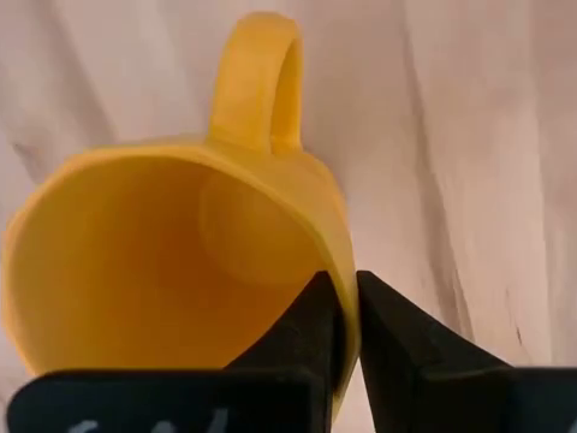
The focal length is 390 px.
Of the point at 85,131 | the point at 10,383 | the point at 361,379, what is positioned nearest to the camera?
the point at 85,131

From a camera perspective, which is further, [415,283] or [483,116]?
[415,283]

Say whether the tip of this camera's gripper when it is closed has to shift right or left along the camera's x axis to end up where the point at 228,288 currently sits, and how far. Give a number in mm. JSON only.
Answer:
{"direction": "left", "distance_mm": 40}

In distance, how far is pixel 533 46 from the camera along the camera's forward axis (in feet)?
0.467

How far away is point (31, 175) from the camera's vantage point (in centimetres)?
18.8

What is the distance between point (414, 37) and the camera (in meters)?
0.147

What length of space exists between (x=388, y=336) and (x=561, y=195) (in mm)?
140

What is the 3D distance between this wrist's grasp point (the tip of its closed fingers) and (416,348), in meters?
0.045

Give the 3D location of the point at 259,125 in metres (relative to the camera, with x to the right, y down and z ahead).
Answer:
(-0.007, -0.021, 0.090)

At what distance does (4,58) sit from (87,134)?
4.3cm

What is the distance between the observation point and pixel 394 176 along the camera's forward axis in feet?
0.554

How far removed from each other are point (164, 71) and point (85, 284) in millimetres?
95

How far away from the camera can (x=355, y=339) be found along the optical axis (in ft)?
0.280

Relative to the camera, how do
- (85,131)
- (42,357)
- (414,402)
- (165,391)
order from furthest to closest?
(85,131)
(42,357)
(414,402)
(165,391)

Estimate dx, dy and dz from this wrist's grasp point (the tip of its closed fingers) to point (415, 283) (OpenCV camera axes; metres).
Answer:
(0.046, 0.014, 0.080)

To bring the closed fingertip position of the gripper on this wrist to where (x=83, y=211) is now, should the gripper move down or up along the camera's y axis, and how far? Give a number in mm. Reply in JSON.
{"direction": "up", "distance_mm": 21}

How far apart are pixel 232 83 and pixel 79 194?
0.046m

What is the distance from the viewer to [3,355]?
0.238m

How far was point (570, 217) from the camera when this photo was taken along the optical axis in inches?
6.55

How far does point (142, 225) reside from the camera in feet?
0.414

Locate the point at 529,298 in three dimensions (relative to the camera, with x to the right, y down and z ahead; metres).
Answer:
(0.120, 0.041, 0.185)

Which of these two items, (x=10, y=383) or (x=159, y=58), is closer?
(x=159, y=58)

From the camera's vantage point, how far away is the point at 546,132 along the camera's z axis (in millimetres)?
154

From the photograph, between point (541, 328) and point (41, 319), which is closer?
point (41, 319)

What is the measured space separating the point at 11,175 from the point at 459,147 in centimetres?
20.5

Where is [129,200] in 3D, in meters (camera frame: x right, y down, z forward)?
(-0.046, -0.005, 0.116)

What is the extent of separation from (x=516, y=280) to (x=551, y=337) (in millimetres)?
42
